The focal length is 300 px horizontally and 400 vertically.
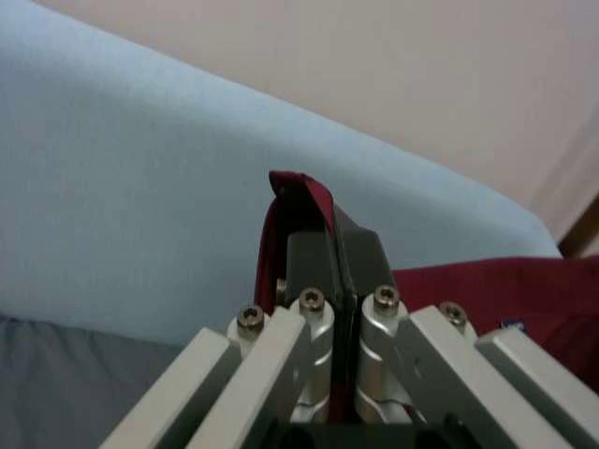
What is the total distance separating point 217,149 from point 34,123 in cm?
25.4

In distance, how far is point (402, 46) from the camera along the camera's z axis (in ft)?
1.85

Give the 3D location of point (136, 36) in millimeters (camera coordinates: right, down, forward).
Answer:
(-262, -232, 489)

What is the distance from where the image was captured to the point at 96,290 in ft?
1.77

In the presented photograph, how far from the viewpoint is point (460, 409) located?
64mm

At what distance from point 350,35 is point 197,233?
381 mm

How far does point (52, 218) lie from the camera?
0.48 meters

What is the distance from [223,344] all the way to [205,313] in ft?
1.80

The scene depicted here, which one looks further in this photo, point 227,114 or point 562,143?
point 562,143

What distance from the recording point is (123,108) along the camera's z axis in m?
0.44

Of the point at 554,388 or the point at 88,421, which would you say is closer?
the point at 554,388

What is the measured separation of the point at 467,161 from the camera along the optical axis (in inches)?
27.45

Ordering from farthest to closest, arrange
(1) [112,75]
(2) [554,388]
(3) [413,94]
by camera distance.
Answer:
(3) [413,94], (1) [112,75], (2) [554,388]

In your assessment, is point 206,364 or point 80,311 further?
point 80,311

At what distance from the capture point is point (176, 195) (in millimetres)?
499

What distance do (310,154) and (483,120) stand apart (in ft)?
1.37

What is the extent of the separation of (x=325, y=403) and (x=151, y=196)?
18.68 inches

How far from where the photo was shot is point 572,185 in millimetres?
765

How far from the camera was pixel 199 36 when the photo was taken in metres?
0.51

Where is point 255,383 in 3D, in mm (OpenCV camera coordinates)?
(-9, 26, 66)

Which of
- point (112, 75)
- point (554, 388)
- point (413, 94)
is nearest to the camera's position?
point (554, 388)

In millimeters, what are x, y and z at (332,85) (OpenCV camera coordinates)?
(69, -204, 585)

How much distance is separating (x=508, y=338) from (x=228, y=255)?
0.51 meters
